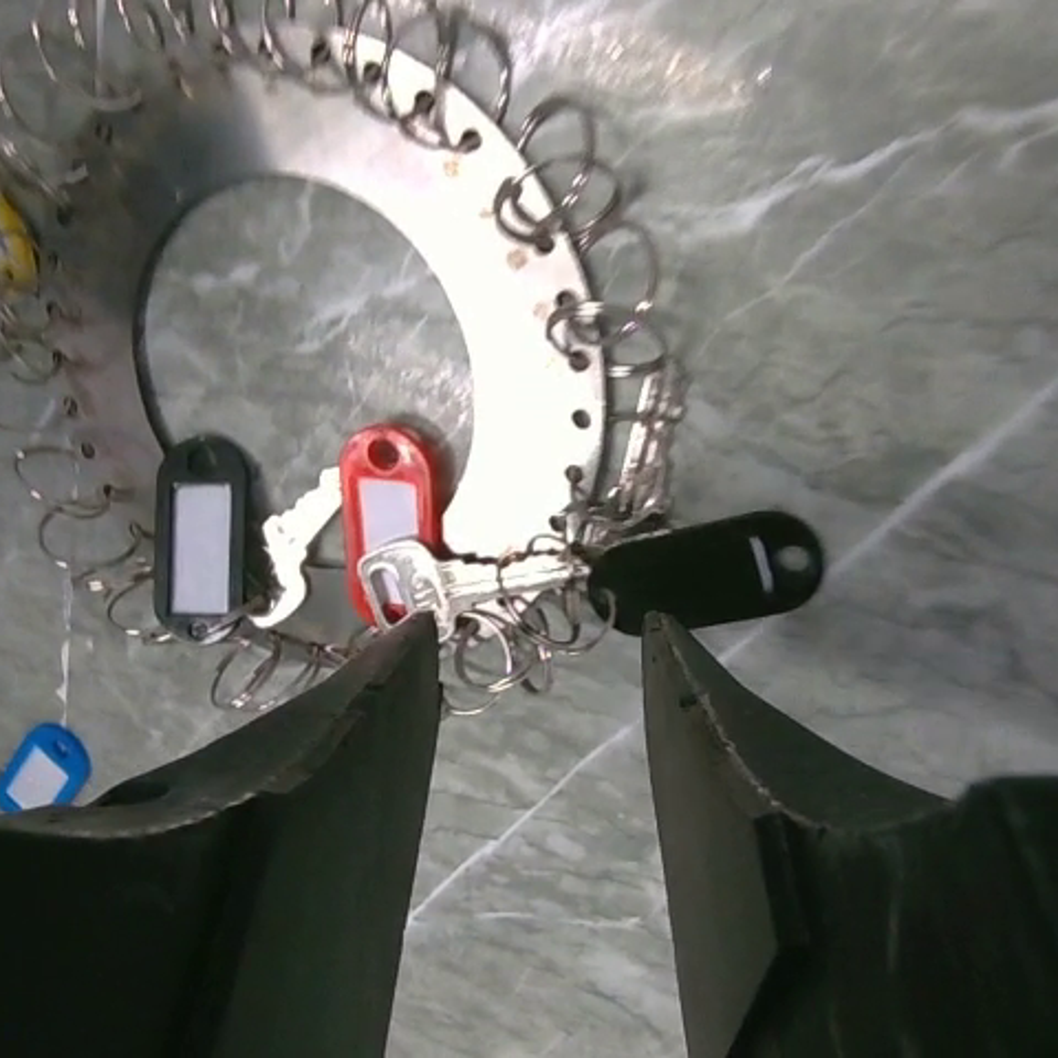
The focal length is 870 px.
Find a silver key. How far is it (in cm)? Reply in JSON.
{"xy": [289, 534], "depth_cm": 20.5}
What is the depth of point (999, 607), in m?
0.16
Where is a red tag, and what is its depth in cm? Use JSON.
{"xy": [386, 463], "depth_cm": 18.8}
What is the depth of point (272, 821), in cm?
6.9
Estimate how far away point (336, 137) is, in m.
0.17
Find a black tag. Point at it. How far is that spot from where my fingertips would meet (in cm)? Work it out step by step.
Where the fingertips would meet: at (536, 632), depth ≈ 14.9 cm
Black tag: at (743, 567), depth ≈ 17.2 cm
Ahead = object depth − fingertip depth = 17.2 − 14.9 = 2.3 cm
Right of the fingertips ≈ 4.0 cm
Down from the fingertips ≈ -1.0 cm
Total distance = √(ahead² + right² + down²) = √(2.3² + 4.0² + (-1.0)²) = 4.7 cm
